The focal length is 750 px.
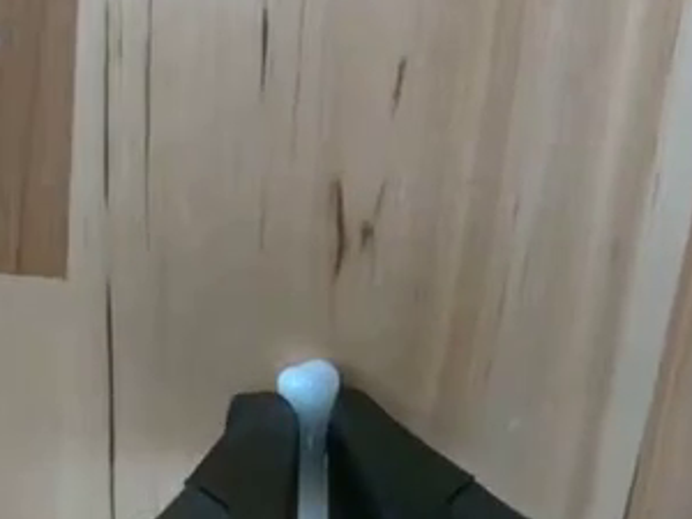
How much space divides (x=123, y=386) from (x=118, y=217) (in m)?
0.021

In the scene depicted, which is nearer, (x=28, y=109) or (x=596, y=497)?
(x=28, y=109)

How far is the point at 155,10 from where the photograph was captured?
8.3 centimetres

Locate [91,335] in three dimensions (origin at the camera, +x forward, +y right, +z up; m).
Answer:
(0.089, -0.032, -0.009)

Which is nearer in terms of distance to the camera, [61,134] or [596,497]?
[61,134]

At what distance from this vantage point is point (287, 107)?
0.286 feet

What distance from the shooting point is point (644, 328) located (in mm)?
101

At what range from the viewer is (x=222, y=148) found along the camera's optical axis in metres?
0.087

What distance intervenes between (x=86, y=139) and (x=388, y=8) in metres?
0.037

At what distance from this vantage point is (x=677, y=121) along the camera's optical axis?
9.6 cm

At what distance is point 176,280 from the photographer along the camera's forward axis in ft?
0.292

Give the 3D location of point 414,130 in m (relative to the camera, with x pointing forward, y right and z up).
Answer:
(0.090, 0.008, 0.015)

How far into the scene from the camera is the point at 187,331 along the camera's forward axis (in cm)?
9.1

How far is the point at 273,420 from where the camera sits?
0.289ft

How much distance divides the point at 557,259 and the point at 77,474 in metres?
0.067

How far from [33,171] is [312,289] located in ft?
0.118

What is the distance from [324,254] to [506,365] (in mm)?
28

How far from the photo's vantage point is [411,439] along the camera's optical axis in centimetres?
8.7

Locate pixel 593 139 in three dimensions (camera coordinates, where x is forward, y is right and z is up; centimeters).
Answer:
(9.4, 2.9, 1.4)

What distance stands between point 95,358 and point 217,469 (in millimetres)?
25
